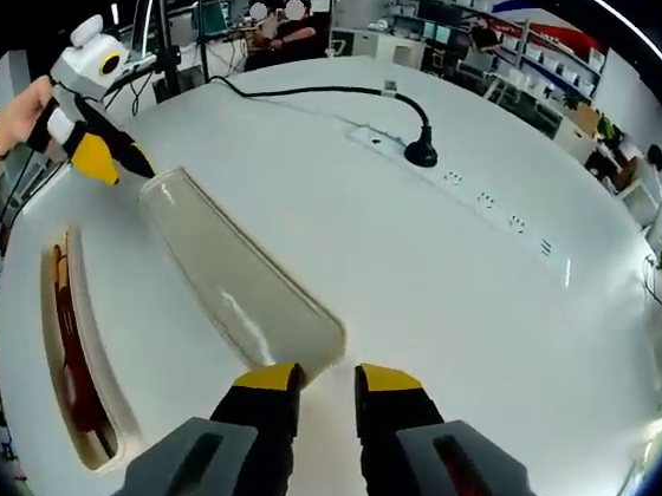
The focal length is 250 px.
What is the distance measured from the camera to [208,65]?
49.61 inches

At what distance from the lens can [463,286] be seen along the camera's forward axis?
0.16 metres

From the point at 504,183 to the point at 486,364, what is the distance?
8.94 inches

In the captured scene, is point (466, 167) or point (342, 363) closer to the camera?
point (342, 363)

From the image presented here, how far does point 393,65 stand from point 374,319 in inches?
32.29

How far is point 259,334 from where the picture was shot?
131 mm

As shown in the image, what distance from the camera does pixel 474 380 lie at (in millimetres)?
116

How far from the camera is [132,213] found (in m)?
0.18

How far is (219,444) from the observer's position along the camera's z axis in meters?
0.05

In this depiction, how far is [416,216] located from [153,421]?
0.24 meters

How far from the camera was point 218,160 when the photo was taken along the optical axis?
235mm

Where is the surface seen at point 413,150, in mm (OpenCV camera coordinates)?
(87, -104, 240)

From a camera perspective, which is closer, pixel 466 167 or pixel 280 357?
pixel 280 357

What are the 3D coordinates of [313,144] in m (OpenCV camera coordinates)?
(-0.019, -0.113, 0.255)

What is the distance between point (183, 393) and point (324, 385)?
81 mm

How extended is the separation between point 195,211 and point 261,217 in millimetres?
62

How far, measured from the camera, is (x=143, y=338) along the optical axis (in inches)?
4.71

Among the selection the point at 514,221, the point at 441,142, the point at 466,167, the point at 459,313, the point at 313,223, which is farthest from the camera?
the point at 441,142

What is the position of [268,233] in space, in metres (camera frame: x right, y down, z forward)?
(-0.045, -0.011, 0.176)

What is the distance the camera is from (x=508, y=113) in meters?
0.49

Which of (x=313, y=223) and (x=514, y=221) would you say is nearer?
(x=313, y=223)

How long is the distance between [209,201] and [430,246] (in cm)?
18.3

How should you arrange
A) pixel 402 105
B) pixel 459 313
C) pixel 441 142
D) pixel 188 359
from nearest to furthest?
pixel 188 359 → pixel 459 313 → pixel 441 142 → pixel 402 105
